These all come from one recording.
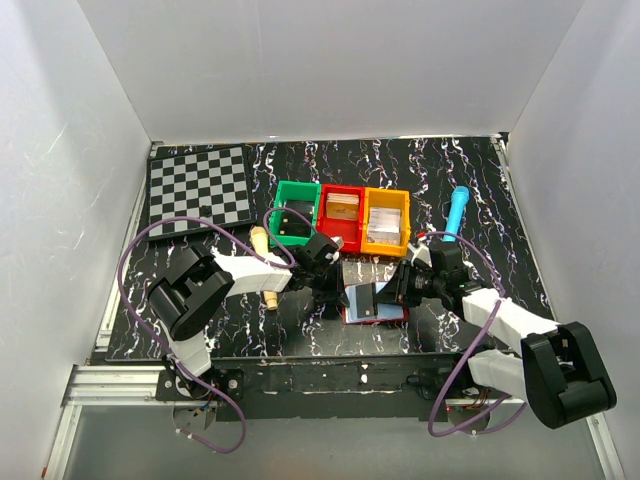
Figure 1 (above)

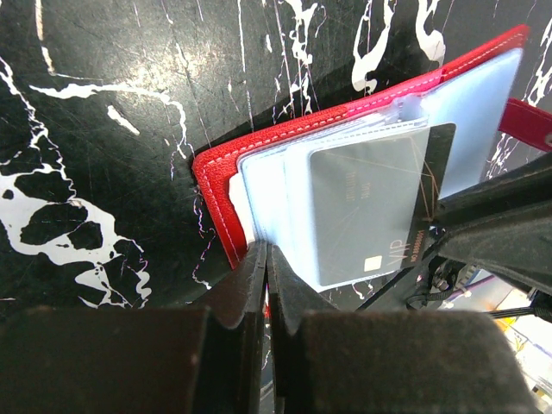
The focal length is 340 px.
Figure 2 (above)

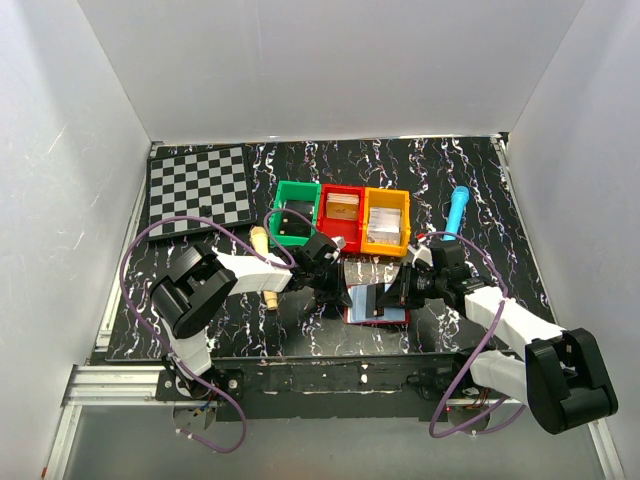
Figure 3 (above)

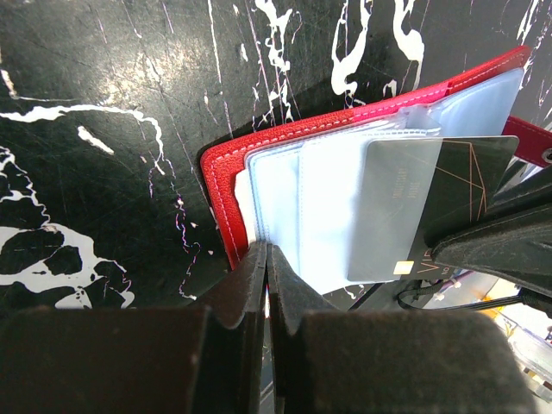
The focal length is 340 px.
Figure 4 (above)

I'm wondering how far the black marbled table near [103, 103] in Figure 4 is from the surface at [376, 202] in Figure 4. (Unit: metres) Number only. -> 0.102
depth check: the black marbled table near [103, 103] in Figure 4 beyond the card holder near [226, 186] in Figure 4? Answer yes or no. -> no
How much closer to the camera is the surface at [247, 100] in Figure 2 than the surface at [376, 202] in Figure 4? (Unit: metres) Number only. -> 0.023
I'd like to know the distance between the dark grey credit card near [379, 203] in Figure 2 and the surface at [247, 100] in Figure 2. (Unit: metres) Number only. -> 0.069
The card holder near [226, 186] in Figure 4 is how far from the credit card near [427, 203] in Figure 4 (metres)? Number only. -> 0.082
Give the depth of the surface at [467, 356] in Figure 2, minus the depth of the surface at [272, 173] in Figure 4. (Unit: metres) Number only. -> -0.089
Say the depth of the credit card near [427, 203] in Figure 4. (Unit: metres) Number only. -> 0.138
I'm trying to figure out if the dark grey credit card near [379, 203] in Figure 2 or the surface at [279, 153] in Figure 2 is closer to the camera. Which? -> surface at [279, 153] in Figure 2
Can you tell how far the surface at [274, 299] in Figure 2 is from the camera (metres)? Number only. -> 0.085
